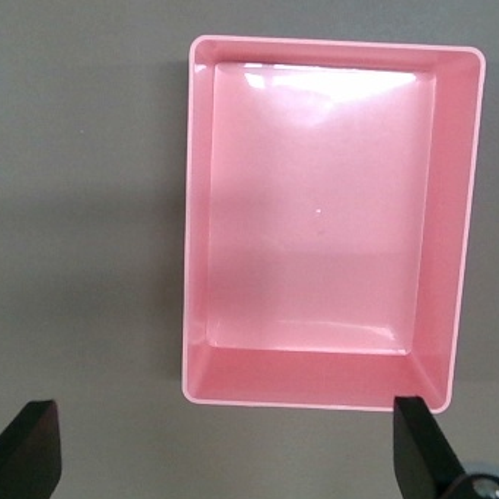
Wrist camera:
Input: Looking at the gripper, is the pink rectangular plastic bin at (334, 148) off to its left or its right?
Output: right
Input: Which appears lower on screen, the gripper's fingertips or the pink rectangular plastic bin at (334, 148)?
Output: the gripper's fingertips
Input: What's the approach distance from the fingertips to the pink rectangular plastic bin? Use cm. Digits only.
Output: 41.1
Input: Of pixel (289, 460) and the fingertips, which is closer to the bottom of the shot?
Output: pixel (289, 460)
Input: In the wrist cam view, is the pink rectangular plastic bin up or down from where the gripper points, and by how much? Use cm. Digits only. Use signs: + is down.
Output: -6.5
